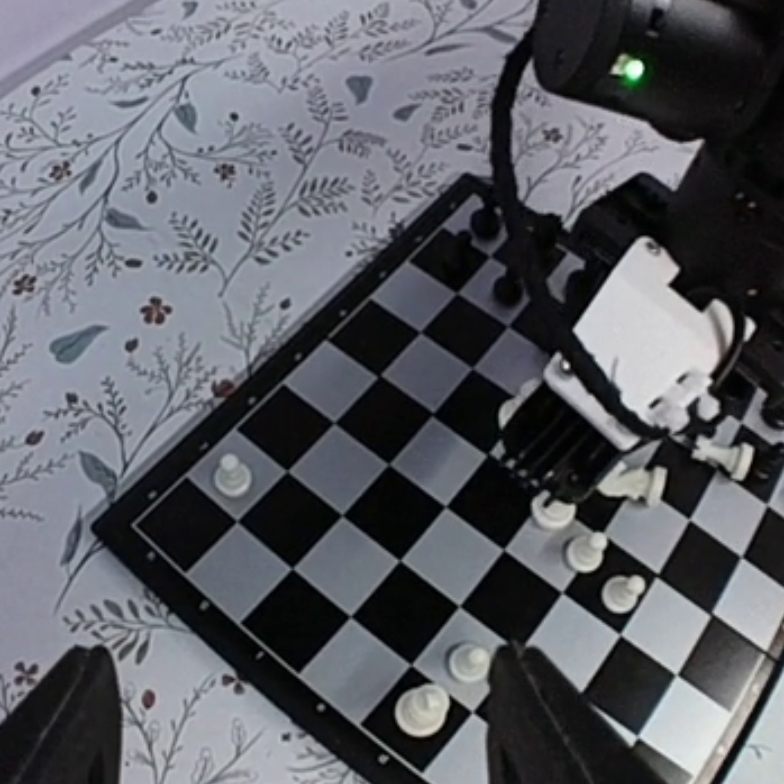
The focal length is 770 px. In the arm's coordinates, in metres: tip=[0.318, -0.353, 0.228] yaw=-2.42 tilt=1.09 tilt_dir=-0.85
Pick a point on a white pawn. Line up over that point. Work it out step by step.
White pawn: at (585, 553)
Spot straight below the gripper: (305, 758)
Error right in the picture ≈ 0.117 m
Error up in the picture ≈ 0.075 m
Picture right, in the arm's axes = (cos(yaw), sin(yaw)) = (cos(-2.42), sin(-2.42)) = (-0.751, -0.661)
Picture up, in the arm's axes = (-sin(yaw), cos(yaw)) = (0.661, -0.751)
Move = error right × picture right + error up × picture up = 0.117 × (-0.751, -0.661) + 0.075 × (0.661, -0.751) = (-0.038, -0.134) m
New position = tip + move = (0.318, -0.353) + (-0.038, -0.134) = (0.280, -0.487) m
Length of the move = √((-0.038)² + (-0.134)²) = 0.139 m
Lined up already (within 0.02 m)? 0.139 ≥ 0.02, so no
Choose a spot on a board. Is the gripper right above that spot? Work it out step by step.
Board: at (380, 544)
Spot straight below the gripper: (305, 758)
Error right in the picture ≈ 0.032 m
Error up in the picture ≈ 0.088 m
Picture right, in the arm's axes = (cos(yaw), sin(yaw)) = (cos(-2.42), sin(-2.42)) = (-0.751, -0.661)
Picture up, in the arm's axes = (-sin(yaw), cos(yaw)) = (0.661, -0.751)
Move = error right × picture right + error up × picture up = 0.032 × (-0.751, -0.661) + 0.088 × (0.661, -0.751) = (0.034, -0.087) m
New position = tip + move = (0.318, -0.353) + (0.034, -0.087) = (0.352, -0.440) m
Length of the move = √(0.034² + (-0.087)²) = 0.093 m
Lined up (within 0.02 m)? 0.093 ≥ 0.02, so no
